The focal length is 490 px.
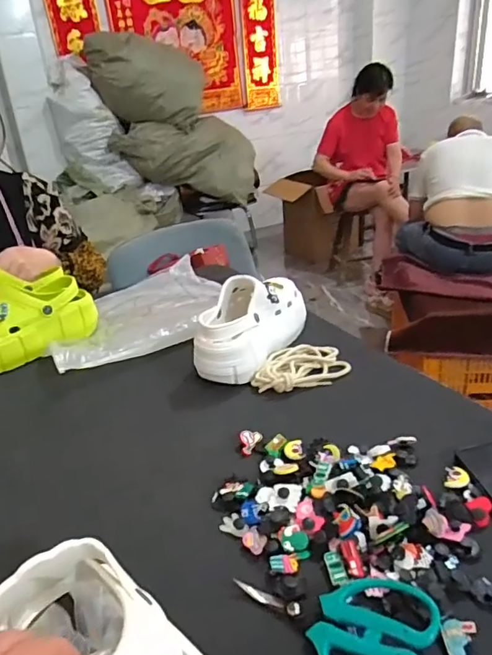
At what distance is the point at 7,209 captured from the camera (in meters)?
1.100

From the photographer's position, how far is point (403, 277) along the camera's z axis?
2001 millimetres

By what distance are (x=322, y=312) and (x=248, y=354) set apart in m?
2.035

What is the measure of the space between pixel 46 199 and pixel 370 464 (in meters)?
0.974

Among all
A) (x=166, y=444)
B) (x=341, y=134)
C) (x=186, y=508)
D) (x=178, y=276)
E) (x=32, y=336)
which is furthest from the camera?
(x=341, y=134)

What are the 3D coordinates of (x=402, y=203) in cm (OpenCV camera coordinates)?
(83.3, -65.8, 260.5)

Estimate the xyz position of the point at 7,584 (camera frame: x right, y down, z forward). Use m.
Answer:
(-0.155, 0.166, 0.317)

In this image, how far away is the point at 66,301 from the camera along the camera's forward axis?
2.739 feet

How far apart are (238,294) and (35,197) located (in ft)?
2.054

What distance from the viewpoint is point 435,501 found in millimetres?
457

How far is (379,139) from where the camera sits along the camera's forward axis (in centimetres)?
264.8

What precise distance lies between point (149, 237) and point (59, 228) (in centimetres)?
44.6

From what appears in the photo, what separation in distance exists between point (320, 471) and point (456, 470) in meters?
0.136

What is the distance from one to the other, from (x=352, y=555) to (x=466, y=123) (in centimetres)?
230.0

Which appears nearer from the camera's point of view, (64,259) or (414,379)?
(414,379)

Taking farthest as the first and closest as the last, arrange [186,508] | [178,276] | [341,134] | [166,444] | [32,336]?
[341,134]
[178,276]
[32,336]
[166,444]
[186,508]

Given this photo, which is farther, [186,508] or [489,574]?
[186,508]

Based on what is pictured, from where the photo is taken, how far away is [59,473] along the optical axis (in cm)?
55.1

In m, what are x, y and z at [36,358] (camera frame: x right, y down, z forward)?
(-0.348, 0.052, 0.814)

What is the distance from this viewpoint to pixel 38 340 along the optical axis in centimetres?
80.7

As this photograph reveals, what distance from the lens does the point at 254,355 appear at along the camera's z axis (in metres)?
0.680

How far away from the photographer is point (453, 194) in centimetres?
193.3
